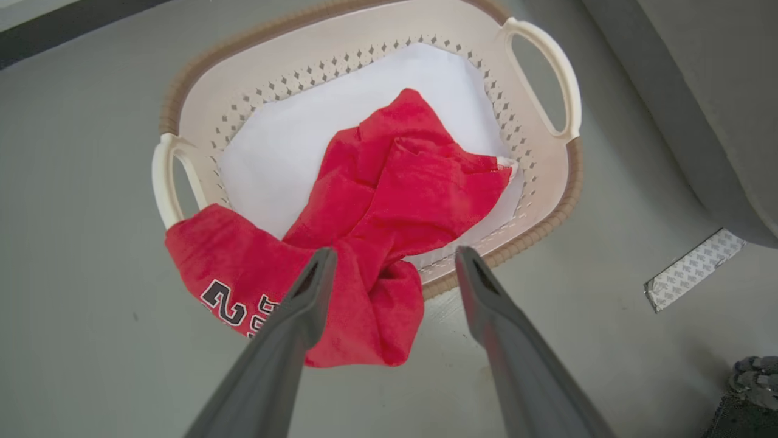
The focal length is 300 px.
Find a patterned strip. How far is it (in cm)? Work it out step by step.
Position in the image: (693, 267)
Endpoints: (684, 255), (702, 280)
Size in the image = √((702 - 684)² + (280 - 255)²) = 31 px
Actual size ≈ 4.2 cm
Depth = focal length · actual size / size in the image = 300 · 4.2 / 31 = 40.6 cm
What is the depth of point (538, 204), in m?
0.252
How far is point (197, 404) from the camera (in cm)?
32.0
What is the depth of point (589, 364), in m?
0.357
